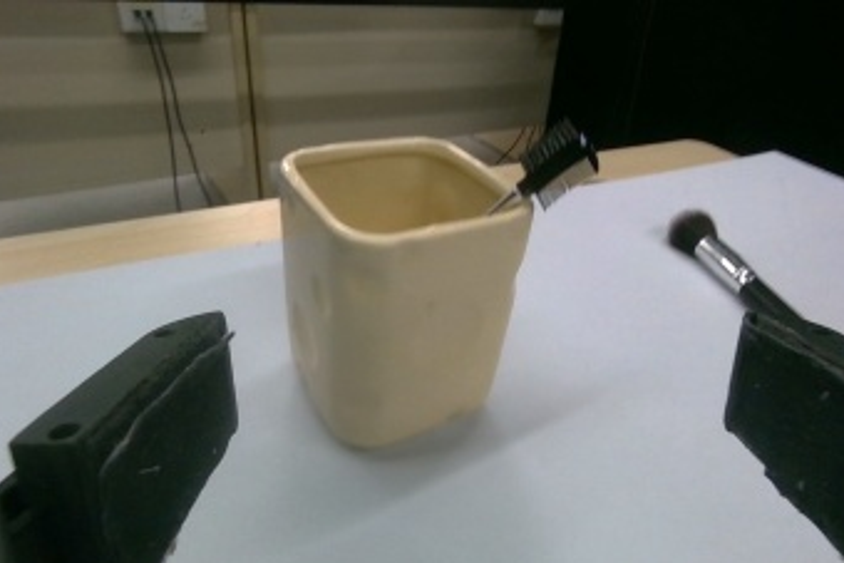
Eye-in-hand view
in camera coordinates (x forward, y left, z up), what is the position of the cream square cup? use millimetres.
[183, 7, -2]
